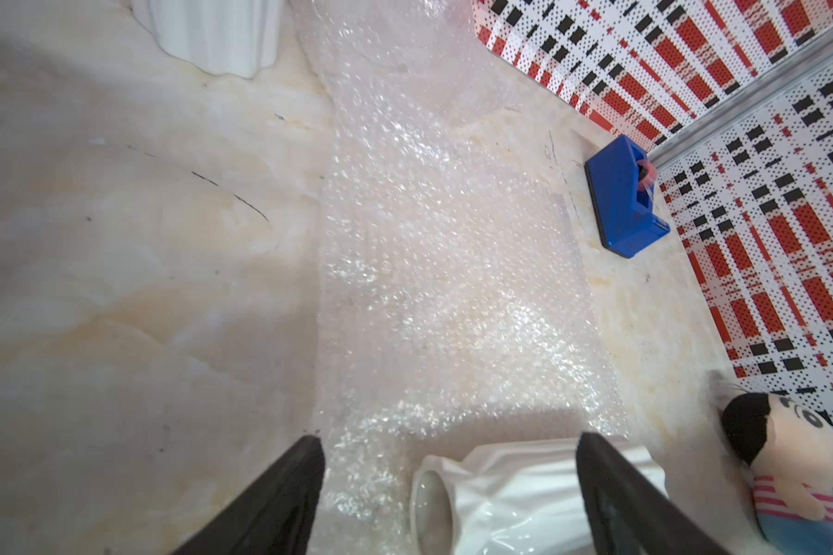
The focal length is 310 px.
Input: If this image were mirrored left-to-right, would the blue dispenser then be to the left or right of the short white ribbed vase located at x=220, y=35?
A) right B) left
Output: B
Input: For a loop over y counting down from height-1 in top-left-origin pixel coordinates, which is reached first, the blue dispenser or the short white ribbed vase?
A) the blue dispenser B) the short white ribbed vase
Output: A
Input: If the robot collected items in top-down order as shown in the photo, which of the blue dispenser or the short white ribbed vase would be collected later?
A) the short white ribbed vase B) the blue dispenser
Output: B
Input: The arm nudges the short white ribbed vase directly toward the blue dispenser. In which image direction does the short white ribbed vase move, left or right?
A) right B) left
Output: A
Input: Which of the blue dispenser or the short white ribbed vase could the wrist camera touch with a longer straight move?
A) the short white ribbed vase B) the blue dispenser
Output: B
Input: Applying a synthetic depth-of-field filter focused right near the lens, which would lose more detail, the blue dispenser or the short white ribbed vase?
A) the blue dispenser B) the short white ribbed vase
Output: A
